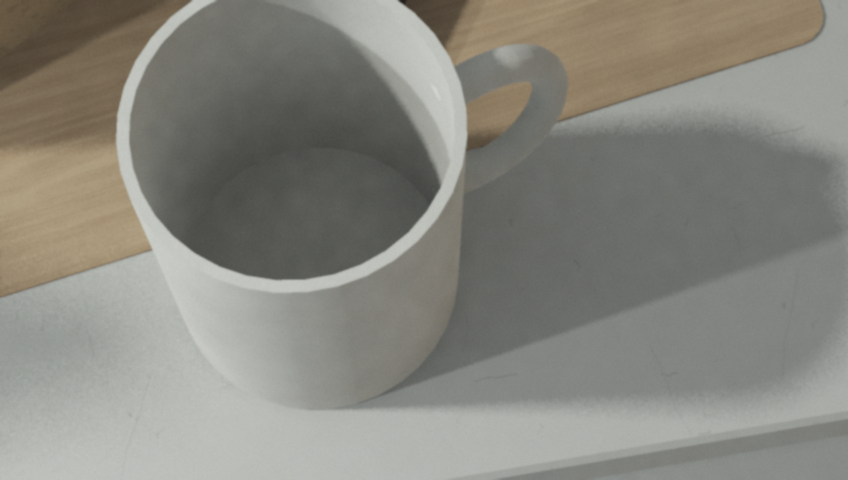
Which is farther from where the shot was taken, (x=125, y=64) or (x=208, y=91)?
(x=125, y=64)

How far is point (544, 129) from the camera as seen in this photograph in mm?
486

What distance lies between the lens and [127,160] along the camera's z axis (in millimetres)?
413

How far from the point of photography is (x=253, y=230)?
0.521 m

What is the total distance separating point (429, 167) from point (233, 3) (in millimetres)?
88

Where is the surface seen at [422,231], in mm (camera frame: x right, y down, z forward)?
(0, -2, 407)

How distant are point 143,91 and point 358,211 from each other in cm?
11.3

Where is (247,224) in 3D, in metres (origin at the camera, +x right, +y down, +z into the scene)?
(-0.053, -0.005, 0.522)

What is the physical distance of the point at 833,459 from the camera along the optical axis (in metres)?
1.275

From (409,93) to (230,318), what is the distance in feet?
0.265

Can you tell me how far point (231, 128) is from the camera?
0.497 meters

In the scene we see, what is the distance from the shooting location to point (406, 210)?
1.718ft

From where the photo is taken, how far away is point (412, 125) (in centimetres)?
48.3

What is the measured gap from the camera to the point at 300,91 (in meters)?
0.491

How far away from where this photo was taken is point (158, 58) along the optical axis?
42.7cm

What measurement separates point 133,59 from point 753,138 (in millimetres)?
196

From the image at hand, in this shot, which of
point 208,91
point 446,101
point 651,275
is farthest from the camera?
point 651,275

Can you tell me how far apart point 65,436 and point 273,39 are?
13.7 centimetres

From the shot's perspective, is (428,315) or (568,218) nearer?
(428,315)

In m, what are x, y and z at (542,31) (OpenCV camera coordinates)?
(0.038, -0.066, 0.548)

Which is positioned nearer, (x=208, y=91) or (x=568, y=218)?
(x=208, y=91)

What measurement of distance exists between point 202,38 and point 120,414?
0.417ft

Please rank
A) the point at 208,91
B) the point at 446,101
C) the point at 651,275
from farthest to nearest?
the point at 651,275 > the point at 208,91 > the point at 446,101
